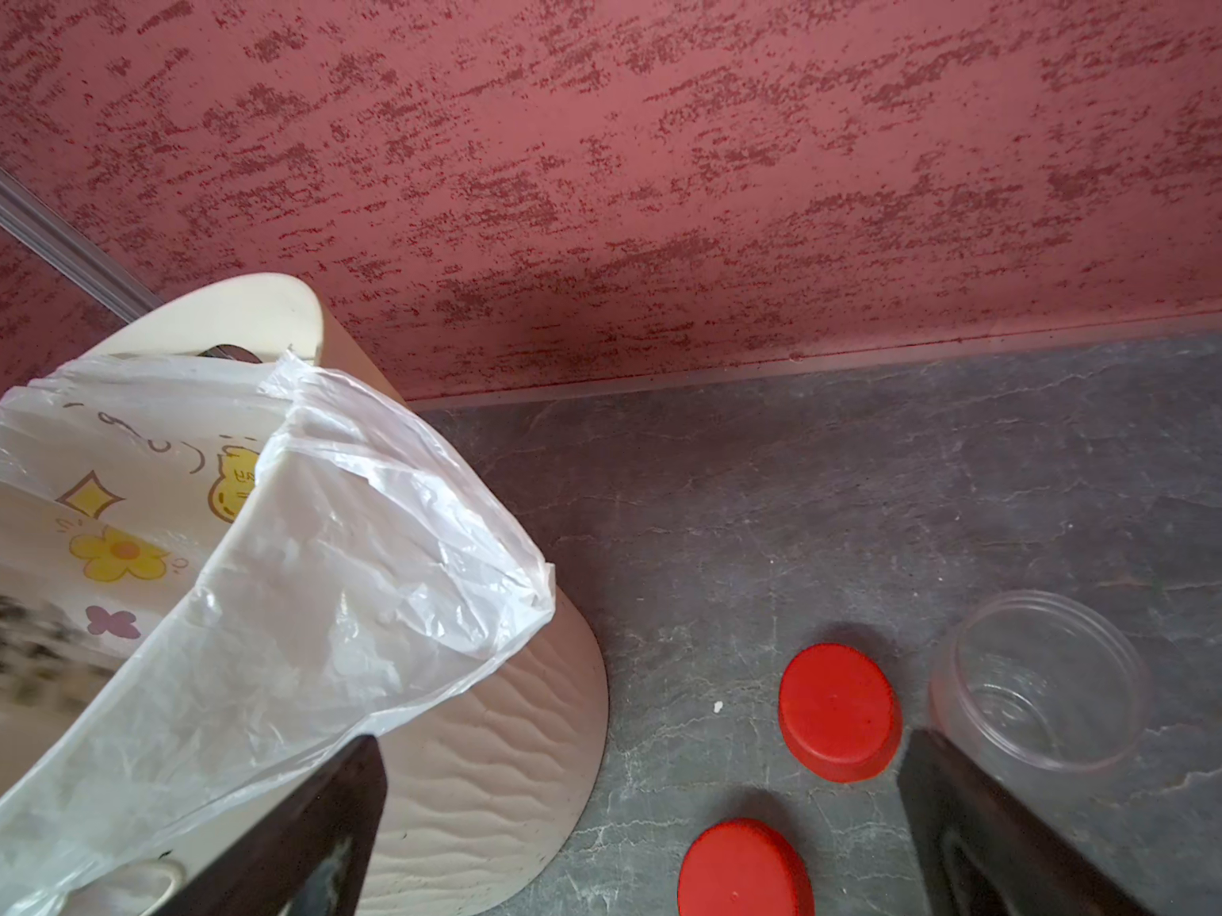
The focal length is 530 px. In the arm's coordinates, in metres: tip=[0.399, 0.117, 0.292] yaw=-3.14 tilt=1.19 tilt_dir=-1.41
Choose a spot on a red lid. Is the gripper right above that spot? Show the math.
Red lid: pixel (839, 711)
Going straight down, the gripper lands at: (823, 889)
Error right in the image ~ 0.028 m
Error up in the image ~ 0.075 m
Image right, in the arm's axes = (cos(yaw), sin(yaw)) = (cos(-3.14), sin(-3.14)) = (-1.000, -0.002)
Image up, in the arm's axes = (-sin(yaw), cos(yaw)) = (0.002, -1.000)
Move = error right * image right + error up * image up = 0.028 * (-1.000, -0.002) + 0.075 * (0.002, -1.000) = (-0.028, -0.075) m
New position = tip + move = (0.399, 0.117) + (-0.028, -0.075) = (0.371, 0.042) m
Distance to move = sqrt((-0.028)**2 + (-0.075)**2) = 0.080 m
Lined up (within 0.02 m)? 0.080 >= 0.02, so no
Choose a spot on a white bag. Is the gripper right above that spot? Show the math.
White bag: pixel (369, 589)
Going straight down, the gripper lands at: (823, 889)
Error right in the image ~ -0.093 m
Error up in the image ~ 0.054 m
Image right, in the arm's axes = (cos(yaw), sin(yaw)) = (cos(-3.14), sin(-3.14)) = (-1.000, -0.002)
Image up, in the arm's axes = (-sin(yaw), cos(yaw)) = (0.002, -1.000)
Move = error right * image right + error up * image up = -0.093 * (-1.000, -0.002) + 0.054 * (0.002, -1.000) = (0.093, -0.054) m
New position = tip + move = (0.399, 0.117) + (0.093, -0.054) = (0.492, 0.063) m
Distance to move = sqrt(0.093**2 + (-0.054)**2) = 0.108 m
Lined up (within 0.02 m)? 0.108 >= 0.02, so no
